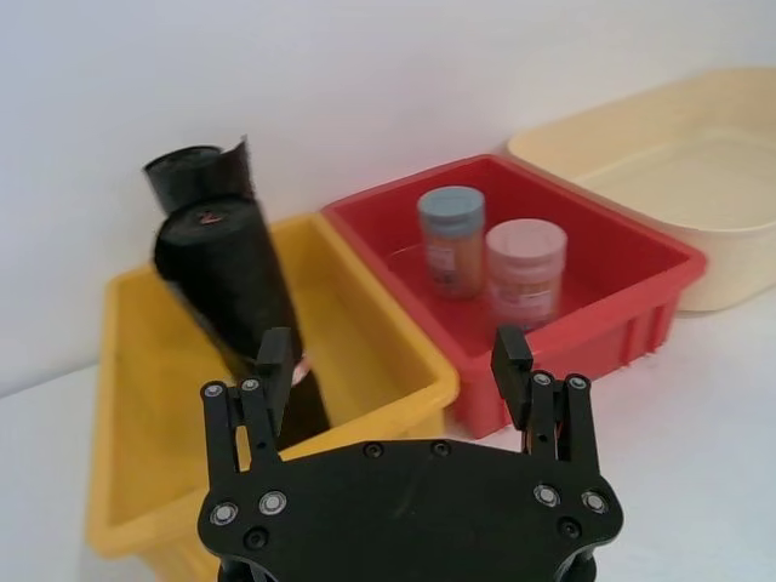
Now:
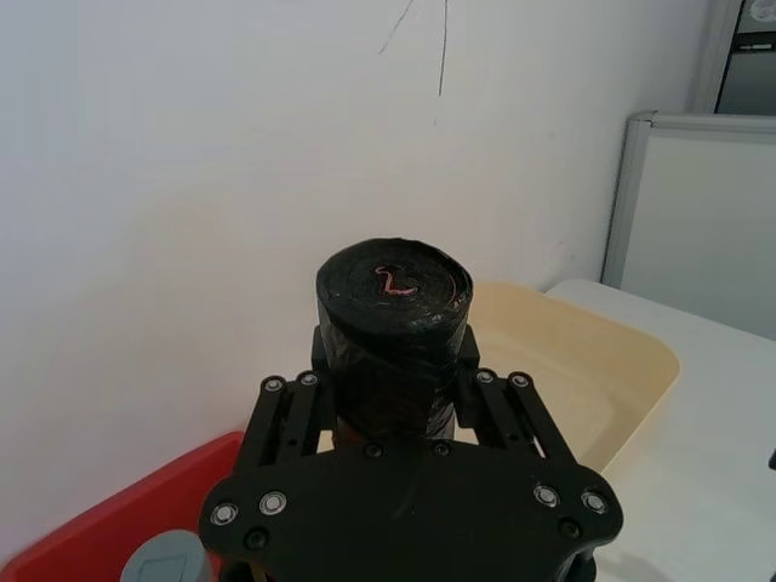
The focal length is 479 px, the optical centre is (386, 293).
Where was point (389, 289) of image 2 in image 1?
moved
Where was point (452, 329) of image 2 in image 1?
moved
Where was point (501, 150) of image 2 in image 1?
out of view
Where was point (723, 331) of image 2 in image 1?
out of view
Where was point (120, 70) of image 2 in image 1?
out of view
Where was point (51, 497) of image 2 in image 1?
[328, 189]
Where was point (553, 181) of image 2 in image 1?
out of view
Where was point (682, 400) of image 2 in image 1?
out of view
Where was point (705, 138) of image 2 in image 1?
out of view
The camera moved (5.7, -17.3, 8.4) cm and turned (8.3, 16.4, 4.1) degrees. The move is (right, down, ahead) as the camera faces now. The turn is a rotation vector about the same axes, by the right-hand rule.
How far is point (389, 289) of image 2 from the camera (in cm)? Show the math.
Match in image 1: it moved, so can't triangulate
Depth by eye ≈ 14.6 cm
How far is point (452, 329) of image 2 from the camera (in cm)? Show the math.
Match in image 1: it moved, so can't triangulate
Depth by eye ≈ 14.2 cm
